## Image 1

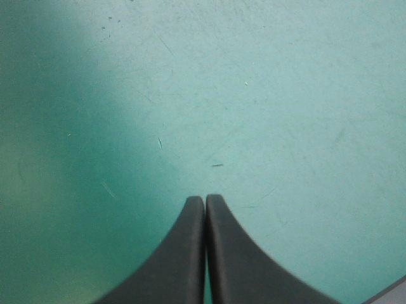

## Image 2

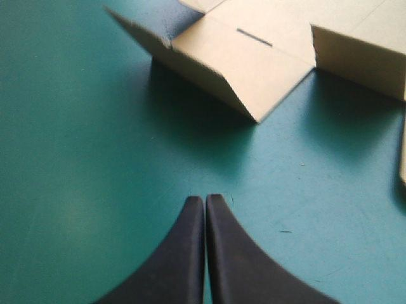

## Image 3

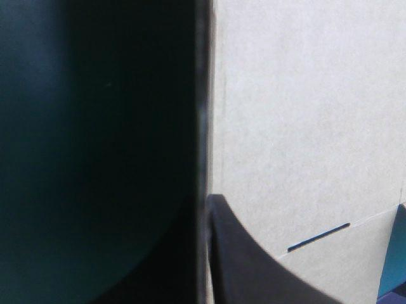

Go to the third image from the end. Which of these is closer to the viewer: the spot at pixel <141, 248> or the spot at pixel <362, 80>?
I'd say the spot at pixel <141, 248>.
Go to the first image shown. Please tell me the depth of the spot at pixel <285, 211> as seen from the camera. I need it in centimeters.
It's about 23.3 cm away.
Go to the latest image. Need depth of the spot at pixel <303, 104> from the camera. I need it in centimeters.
Somewhere near 17.4 cm.
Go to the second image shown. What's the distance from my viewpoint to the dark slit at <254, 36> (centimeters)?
Approximately 41.4 cm.
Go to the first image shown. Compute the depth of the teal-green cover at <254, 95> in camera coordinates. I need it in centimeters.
27.2 cm.
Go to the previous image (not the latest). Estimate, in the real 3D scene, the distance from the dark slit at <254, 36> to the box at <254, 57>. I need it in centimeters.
roughly 4.2 cm
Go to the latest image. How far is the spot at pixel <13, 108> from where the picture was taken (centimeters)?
I'd estimate 10.6 cm.
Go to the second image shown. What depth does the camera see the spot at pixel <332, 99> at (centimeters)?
33.9 cm, roughly.
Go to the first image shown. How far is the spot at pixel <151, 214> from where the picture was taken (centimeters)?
I'd say 23.9 cm.
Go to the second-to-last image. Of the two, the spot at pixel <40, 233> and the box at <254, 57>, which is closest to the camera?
That's the spot at pixel <40, 233>.
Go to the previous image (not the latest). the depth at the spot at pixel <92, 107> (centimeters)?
Roughly 36.5 cm from the viewpoint.
